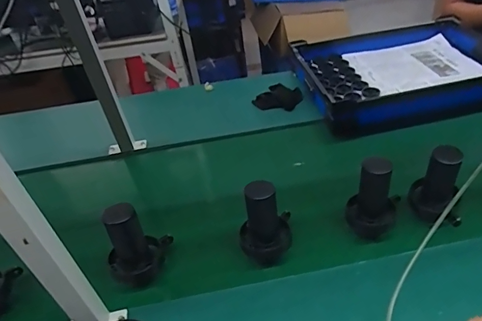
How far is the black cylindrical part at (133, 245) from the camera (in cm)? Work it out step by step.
Endpoints: (132, 204), (132, 287)
Physical size ≈ 14.9 cm
Size in pixels = 287 − 204 = 83 px
Focal length ≈ 390 px
Depth = focal length × physical size ÷ size in pixels = 390 × 14.9 ÷ 83 = 70.0 cm
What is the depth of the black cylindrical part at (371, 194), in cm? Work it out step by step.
Endpoints: (371, 157), (370, 240)
Physical size ≈ 16.2 cm
Size in pixels = √((371 − 370)² + (240 − 157)²) = 83 px
Depth = focal length × physical size ÷ size in pixels = 390 × 16.2 ÷ 83 = 76.1 cm
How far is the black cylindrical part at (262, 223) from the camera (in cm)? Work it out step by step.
Endpoints: (265, 180), (265, 267)
Physical size ≈ 16.0 cm
Size in pixels = 267 − 180 = 87 px
Depth = focal length × physical size ÷ size in pixels = 390 × 16.0 ÷ 87 = 71.7 cm
